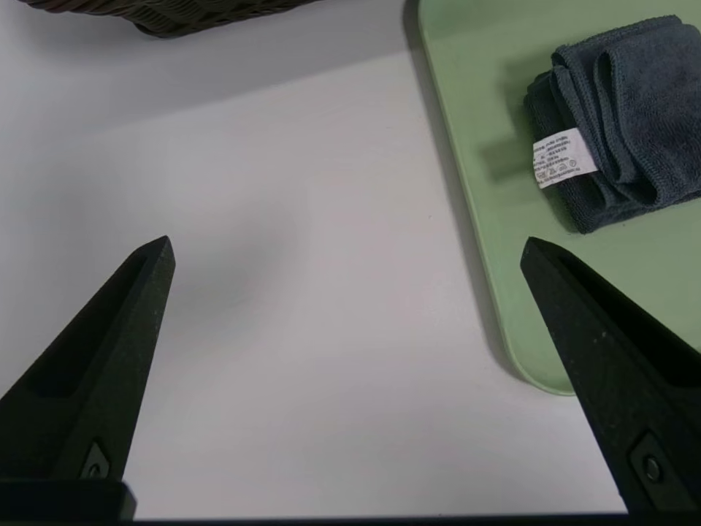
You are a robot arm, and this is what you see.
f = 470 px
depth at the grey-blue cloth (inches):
9
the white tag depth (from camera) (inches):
10
